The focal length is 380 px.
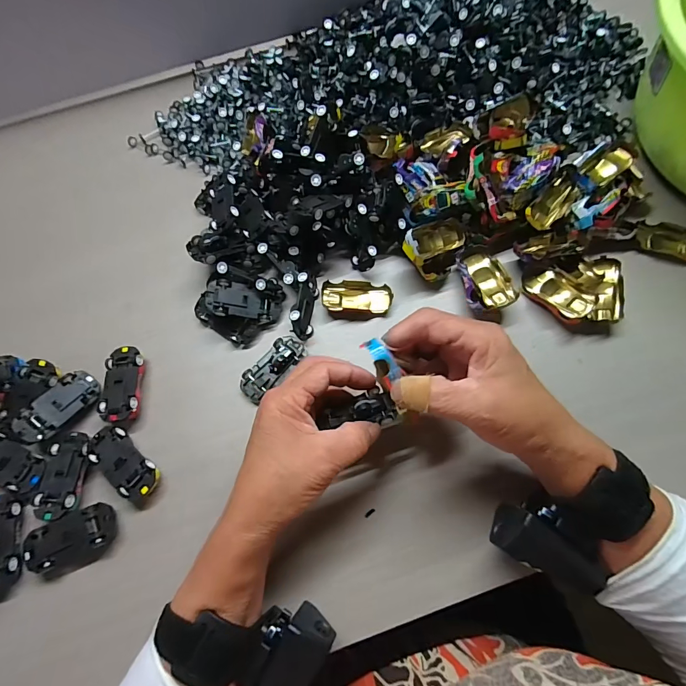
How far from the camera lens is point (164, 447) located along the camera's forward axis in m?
0.319

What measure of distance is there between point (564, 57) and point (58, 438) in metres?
0.617

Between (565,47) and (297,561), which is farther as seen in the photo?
(565,47)

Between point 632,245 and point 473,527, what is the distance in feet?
0.994

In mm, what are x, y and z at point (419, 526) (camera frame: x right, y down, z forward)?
(58, 139, 291)

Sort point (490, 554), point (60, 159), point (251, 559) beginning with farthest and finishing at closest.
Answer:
point (60, 159) → point (490, 554) → point (251, 559)

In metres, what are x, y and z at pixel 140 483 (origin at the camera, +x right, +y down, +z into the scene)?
(-0.156, 0.108, 0.297)

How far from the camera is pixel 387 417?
0.911 ft

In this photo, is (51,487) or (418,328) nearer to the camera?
(418,328)

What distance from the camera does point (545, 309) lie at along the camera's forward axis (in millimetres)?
348

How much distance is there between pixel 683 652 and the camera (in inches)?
9.55

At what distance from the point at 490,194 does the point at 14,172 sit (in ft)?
1.727

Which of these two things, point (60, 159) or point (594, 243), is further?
point (60, 159)

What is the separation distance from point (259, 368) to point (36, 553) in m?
0.207

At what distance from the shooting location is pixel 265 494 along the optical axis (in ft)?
0.746

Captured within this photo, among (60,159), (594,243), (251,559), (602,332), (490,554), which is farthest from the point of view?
(60,159)

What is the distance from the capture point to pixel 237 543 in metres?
0.225

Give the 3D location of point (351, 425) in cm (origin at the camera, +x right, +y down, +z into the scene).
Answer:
(0.5, 5.5, 25.8)

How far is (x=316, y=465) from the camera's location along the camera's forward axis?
0.763 ft

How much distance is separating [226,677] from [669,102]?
569mm

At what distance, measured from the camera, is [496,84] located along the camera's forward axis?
40.1cm

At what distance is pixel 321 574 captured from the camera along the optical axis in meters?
0.280

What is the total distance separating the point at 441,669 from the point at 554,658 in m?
0.110
